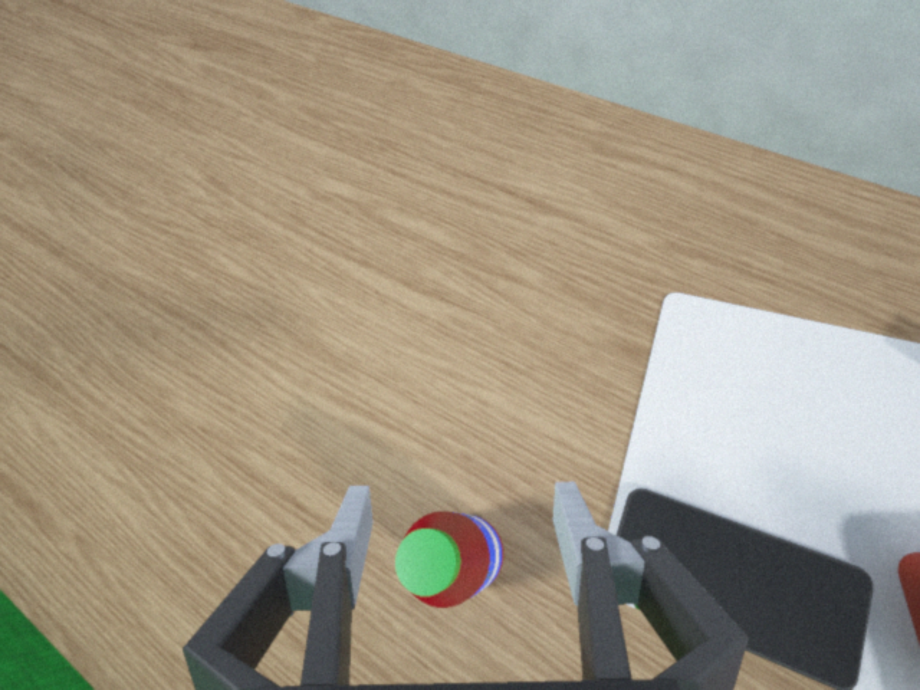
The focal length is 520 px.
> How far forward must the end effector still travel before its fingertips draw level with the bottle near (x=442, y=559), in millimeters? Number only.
52
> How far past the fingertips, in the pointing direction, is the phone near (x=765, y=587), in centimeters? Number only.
9.9
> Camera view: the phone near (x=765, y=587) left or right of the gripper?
right
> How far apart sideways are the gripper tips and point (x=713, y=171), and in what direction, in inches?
right by 8.4
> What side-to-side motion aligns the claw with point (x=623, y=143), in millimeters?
right by 146
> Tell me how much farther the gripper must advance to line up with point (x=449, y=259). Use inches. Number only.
12.1
